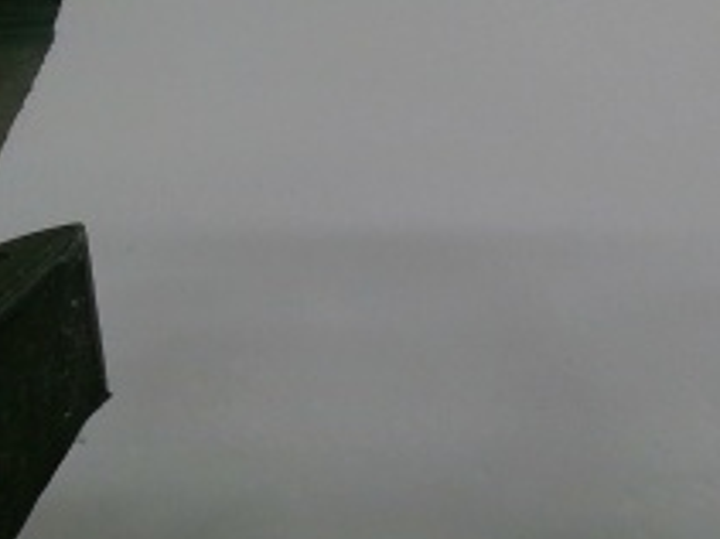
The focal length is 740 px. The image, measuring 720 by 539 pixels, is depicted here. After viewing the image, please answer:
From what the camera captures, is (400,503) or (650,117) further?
(650,117)

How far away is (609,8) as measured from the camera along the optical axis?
0.815ft

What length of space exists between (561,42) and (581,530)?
0.155 meters

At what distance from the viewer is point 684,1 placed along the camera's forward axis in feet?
0.820

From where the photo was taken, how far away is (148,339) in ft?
0.598

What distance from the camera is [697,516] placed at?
0.155 m

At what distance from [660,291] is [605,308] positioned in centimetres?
1.5

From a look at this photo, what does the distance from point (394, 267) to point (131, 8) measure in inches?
5.49

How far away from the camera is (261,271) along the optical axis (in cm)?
19.2

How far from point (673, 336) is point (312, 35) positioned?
0.482 ft

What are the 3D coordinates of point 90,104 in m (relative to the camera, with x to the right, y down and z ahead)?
(-0.082, -0.051, 0.227)

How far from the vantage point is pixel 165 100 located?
0.227 metres

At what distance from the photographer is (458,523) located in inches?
6.17

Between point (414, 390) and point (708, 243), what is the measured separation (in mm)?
88

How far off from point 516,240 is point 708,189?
58mm

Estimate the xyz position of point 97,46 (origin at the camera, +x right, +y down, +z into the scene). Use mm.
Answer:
(-85, -73, 241)

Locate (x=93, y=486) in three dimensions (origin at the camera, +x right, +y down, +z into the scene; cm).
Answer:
(-5.7, 4.7, 16.3)

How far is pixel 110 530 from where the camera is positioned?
0.158m

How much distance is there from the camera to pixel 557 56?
0.770 feet

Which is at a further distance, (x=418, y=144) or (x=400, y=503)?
(x=418, y=144)
